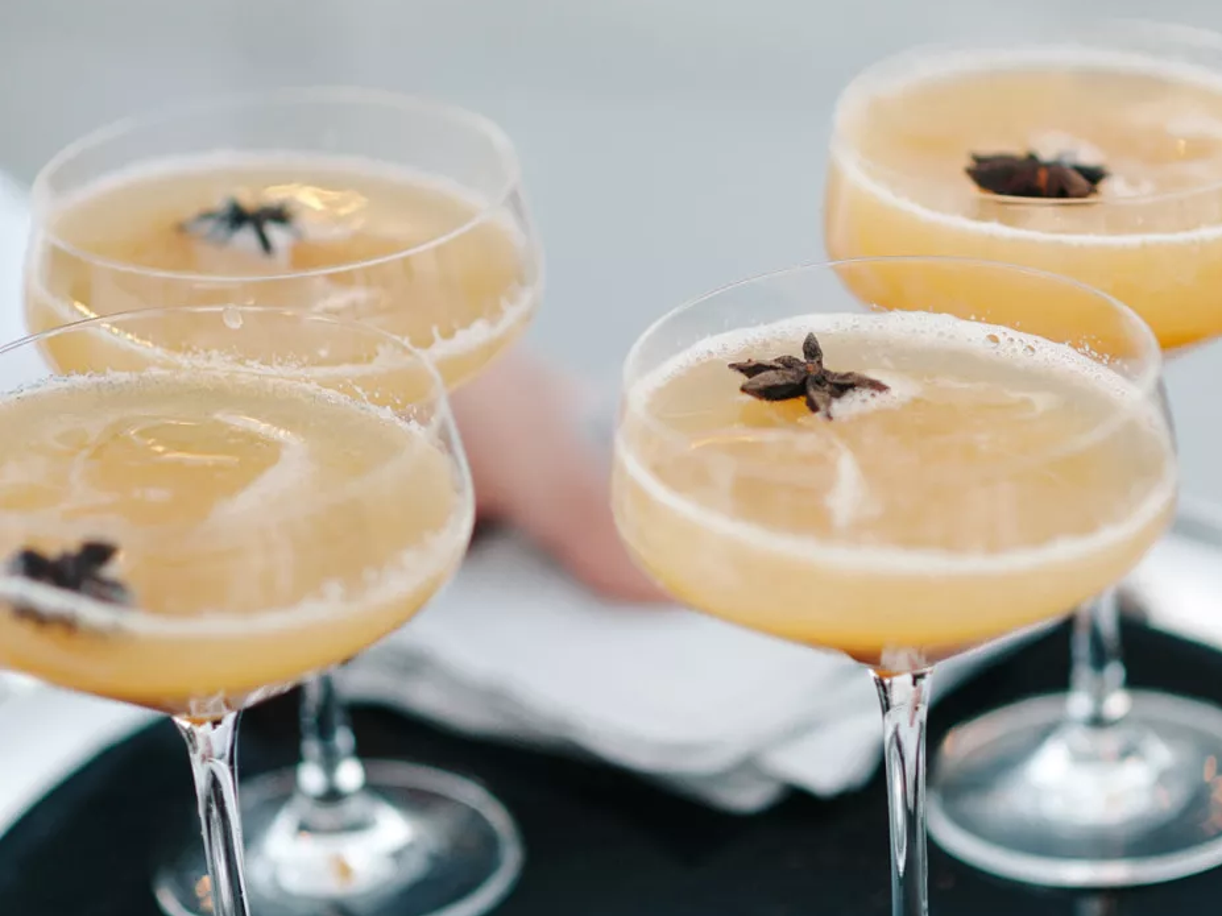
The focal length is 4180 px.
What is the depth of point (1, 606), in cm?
70.2
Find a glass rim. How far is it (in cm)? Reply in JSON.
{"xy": [924, 261], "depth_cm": 77.7}
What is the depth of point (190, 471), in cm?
72.2
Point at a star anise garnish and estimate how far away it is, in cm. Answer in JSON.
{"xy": [802, 380], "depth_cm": 74.3}
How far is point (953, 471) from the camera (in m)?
0.704
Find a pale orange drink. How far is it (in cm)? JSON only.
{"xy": [901, 580], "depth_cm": 71.1}
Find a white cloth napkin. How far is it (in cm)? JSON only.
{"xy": [626, 683], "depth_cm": 88.2}
